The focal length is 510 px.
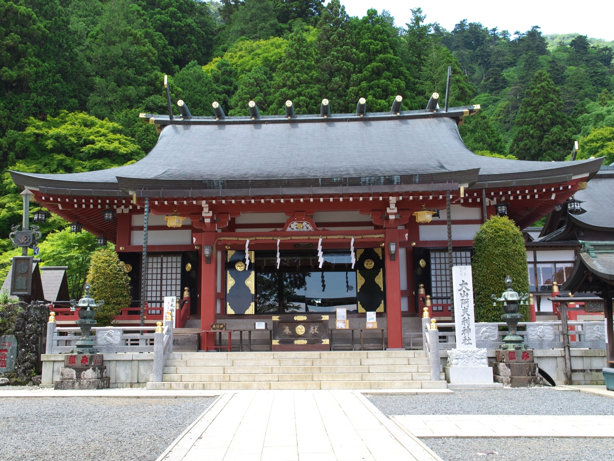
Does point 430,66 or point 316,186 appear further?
point 430,66

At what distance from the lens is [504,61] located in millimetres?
58875

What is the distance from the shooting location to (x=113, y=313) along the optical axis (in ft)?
44.5

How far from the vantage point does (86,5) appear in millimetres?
42964

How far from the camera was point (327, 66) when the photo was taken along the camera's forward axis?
36739mm

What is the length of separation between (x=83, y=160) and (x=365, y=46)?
21.2m

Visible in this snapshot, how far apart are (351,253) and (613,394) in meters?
7.33

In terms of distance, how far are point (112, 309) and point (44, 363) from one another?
8.05 ft

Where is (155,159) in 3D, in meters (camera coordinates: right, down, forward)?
(-4.84, -2.25, 16.35)

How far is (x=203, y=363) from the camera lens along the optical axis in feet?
37.2

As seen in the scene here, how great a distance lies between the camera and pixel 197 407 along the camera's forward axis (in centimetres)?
830

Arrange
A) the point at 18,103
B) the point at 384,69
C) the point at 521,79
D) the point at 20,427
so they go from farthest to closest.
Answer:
the point at 521,79, the point at 384,69, the point at 18,103, the point at 20,427

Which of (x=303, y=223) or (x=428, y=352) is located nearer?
(x=428, y=352)

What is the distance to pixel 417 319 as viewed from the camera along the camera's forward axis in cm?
1483

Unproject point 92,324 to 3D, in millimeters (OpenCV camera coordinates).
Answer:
(-4705, 2068, 11255)

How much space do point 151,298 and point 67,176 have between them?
4293mm

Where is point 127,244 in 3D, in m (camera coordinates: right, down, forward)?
(-5.51, 0.44, 15.72)

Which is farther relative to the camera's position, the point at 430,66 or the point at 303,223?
the point at 430,66

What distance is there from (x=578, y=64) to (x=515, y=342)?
4955 centimetres

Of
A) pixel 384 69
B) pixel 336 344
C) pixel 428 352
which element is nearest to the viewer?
pixel 428 352

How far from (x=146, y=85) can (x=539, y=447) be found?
37493 millimetres

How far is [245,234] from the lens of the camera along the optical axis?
14.1 metres

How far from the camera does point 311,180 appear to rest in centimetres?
1258
